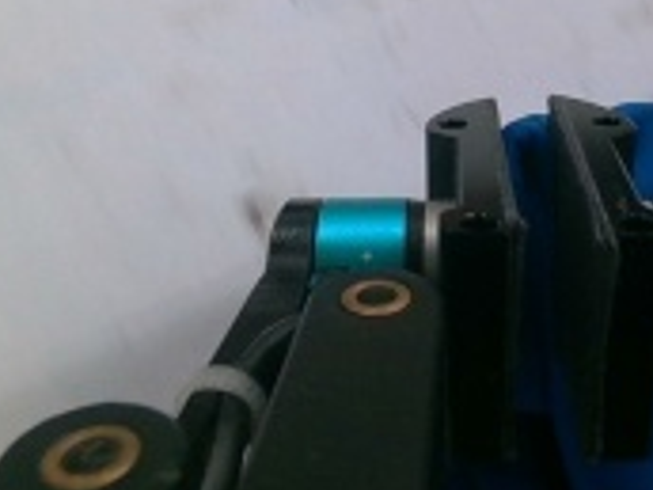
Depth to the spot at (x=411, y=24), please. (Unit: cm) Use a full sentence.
From where the picture was taken, the spot at (x=411, y=24) is about 18 cm away.
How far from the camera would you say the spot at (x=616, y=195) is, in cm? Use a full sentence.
The spot at (x=616, y=195) appears at a camera distance of 8 cm.
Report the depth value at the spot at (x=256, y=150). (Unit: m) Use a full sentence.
The spot at (x=256, y=150) sits 0.16 m from the camera.
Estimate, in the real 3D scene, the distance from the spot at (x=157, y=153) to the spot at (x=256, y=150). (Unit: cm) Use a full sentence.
The distance separating the spot at (x=157, y=153) and the spot at (x=256, y=150) is roughly 2 cm.
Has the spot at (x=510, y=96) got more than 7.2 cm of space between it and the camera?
Yes
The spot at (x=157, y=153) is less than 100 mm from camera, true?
No
